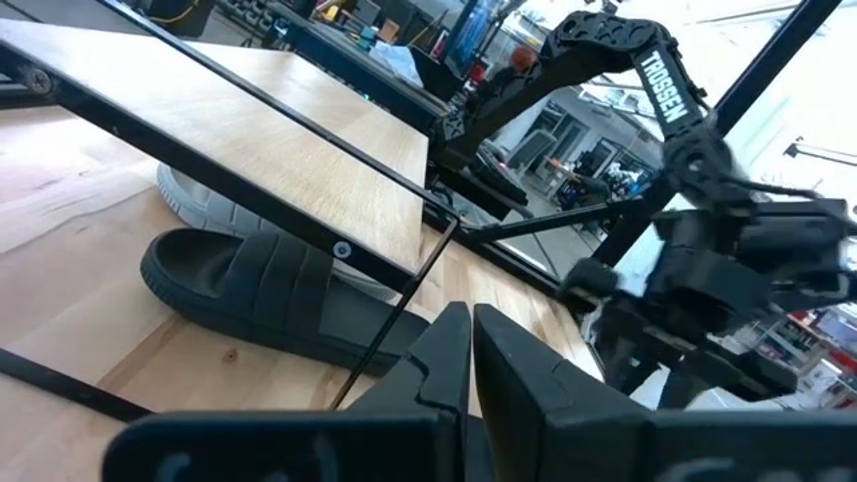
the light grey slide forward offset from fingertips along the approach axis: 207 millimetres.
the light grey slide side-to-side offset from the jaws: Left 174 millimetres.
